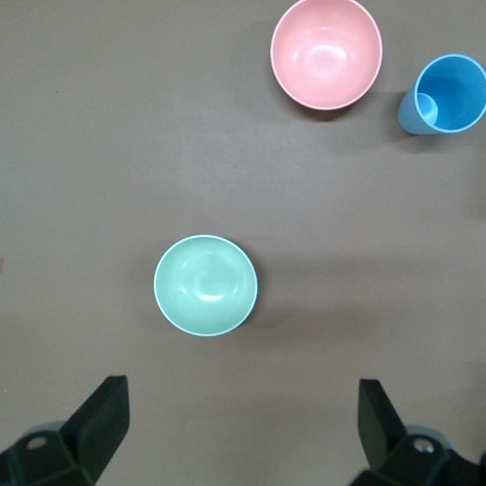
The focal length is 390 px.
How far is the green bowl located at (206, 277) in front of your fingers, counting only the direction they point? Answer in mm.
388 millimeters
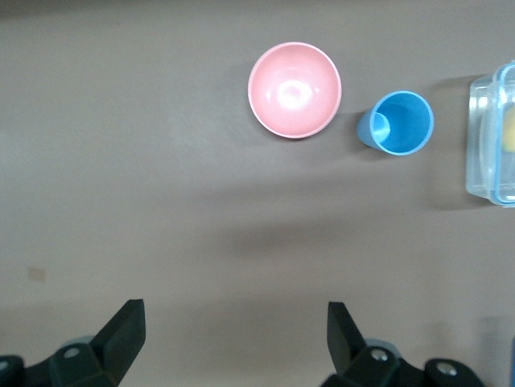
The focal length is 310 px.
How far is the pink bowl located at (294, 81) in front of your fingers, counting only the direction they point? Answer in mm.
348 millimeters
